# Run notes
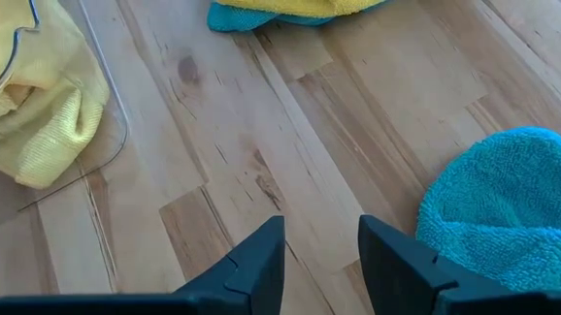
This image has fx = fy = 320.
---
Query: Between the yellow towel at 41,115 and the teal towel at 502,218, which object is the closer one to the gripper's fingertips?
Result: the teal towel
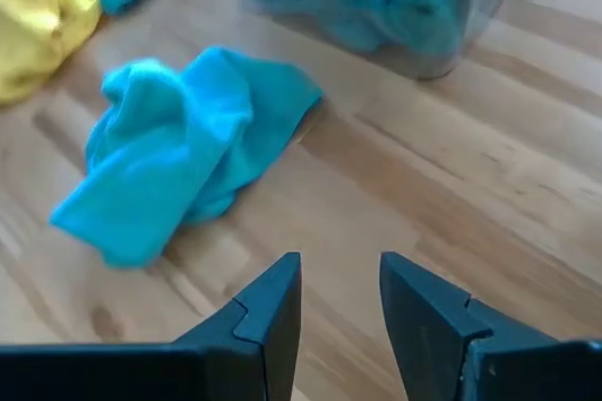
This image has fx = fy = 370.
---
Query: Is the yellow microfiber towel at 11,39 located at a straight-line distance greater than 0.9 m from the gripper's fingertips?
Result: nope
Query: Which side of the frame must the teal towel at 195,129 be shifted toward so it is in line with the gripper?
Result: right
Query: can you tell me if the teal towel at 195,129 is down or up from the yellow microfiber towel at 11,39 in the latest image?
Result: down
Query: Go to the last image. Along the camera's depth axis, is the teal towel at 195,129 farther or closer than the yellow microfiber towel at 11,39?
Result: closer
